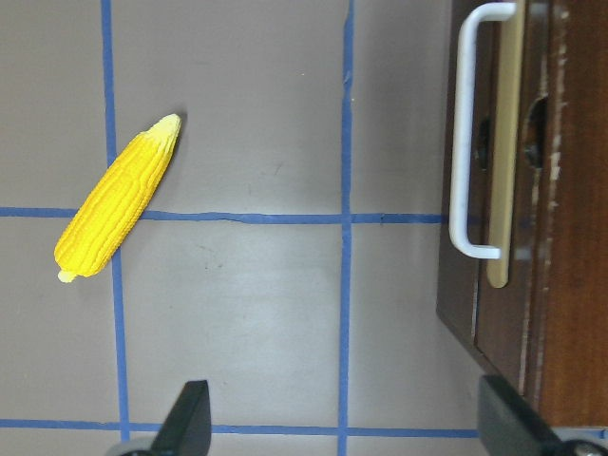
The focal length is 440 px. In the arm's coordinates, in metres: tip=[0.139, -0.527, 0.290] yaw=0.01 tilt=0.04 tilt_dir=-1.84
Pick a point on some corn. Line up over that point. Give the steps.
Corn: at (119, 199)
Going straight down, the gripper lands at: (321, 244)
Gap right in the image ~ -0.192 m
Gap up in the image ~ 0.051 m
Image right, in the arm's axes = (cos(yaw), sin(yaw)) = (cos(0.01), sin(0.01)) = (1.000, 0.010)
Image up, in the arm's axes = (-sin(yaw), cos(yaw)) = (-0.010, 1.000)
Move = gap right * image right + gap up * image up = -0.192 * (1.000, 0.010) + 0.051 * (-0.010, 1.000) = (-0.193, 0.049) m
Target = tip + move = (0.139, -0.527) + (-0.193, 0.049) = (-0.054, -0.478) m
Length of the move = sqrt((-0.193)**2 + 0.049**2) = 0.199 m
Lined up already (within 0.02 m)? 0.199 >= 0.02, so no
